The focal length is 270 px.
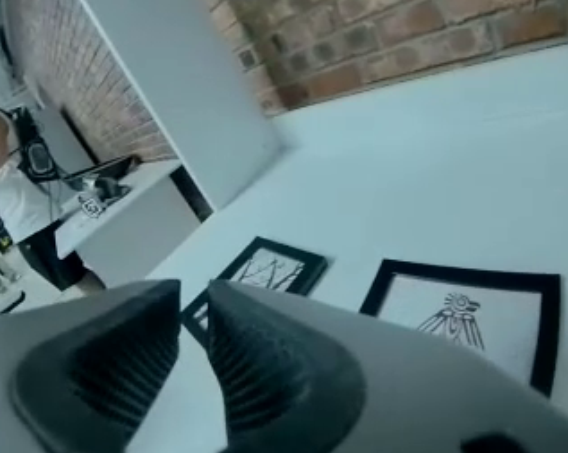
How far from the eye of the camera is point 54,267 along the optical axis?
1062mm

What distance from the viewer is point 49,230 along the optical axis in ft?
3.379

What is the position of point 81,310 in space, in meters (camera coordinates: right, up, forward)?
(-0.057, -0.029, 0.067)

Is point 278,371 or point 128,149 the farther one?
point 128,149

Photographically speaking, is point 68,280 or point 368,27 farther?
point 68,280

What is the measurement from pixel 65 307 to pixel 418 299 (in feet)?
0.824

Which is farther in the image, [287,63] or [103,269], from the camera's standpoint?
[103,269]

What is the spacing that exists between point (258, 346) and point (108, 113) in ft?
5.426

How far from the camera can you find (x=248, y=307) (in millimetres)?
94

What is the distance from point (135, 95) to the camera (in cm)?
94.1

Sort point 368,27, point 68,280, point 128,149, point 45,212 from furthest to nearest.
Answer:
point 128,149, point 68,280, point 45,212, point 368,27

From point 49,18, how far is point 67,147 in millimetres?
1328

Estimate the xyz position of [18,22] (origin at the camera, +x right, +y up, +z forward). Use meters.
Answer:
(-2.039, 1.553, 1.041)

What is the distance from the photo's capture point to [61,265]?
1.090 meters

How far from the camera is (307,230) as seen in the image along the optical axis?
1.234ft

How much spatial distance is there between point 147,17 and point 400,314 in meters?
0.556

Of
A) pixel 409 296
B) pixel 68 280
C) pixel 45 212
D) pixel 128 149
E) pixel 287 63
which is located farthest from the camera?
pixel 128 149

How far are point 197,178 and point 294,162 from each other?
19.8 centimetres

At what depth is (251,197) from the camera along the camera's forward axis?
50.6 centimetres

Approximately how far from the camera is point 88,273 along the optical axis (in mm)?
1221

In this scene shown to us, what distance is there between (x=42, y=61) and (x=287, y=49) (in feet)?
7.316

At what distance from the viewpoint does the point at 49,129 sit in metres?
1.700

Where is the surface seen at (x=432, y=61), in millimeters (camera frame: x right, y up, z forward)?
(271, 256, 407)
